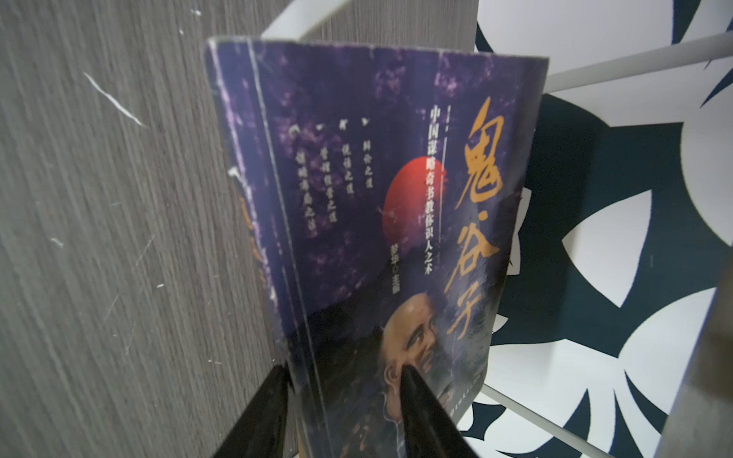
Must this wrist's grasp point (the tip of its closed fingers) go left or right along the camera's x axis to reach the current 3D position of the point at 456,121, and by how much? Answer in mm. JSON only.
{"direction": "right", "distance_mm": 37}

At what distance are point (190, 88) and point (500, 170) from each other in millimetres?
160

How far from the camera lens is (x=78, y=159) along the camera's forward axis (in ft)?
0.356

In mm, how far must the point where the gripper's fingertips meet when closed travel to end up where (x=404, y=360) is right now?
27

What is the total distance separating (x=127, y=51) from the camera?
0.371 ft

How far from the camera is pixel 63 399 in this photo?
11.7 cm

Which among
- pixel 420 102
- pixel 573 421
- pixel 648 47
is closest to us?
pixel 420 102

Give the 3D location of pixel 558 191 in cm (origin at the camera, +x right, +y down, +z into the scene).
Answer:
(24.1, -4.4, 30.0)

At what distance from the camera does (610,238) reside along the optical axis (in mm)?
278

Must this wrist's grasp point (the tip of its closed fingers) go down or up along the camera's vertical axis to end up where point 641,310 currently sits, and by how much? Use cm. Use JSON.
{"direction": "down", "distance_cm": 2.8}

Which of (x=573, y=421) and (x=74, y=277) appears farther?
(x=573, y=421)

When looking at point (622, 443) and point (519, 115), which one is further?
point (622, 443)

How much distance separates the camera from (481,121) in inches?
4.07

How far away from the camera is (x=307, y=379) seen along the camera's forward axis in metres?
0.077

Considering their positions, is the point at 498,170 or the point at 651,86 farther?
the point at 651,86

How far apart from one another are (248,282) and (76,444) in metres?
0.102

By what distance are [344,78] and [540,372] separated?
446mm

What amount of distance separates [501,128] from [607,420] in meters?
0.404

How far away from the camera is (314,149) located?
0.062 metres

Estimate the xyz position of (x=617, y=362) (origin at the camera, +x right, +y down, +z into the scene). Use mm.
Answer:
(304, 141, 293)

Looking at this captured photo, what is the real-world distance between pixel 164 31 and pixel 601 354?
478mm

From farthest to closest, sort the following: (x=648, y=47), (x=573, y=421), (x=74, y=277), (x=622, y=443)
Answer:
(x=573, y=421)
(x=622, y=443)
(x=648, y=47)
(x=74, y=277)

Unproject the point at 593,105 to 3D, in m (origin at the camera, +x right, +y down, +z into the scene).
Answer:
(0.251, -0.121, 0.267)

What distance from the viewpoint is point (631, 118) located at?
251 millimetres

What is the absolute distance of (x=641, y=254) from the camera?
26.3 cm

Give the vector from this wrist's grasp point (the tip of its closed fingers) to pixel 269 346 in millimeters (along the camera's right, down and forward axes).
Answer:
(-60, 26, 88)

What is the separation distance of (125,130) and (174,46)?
4.4 centimetres
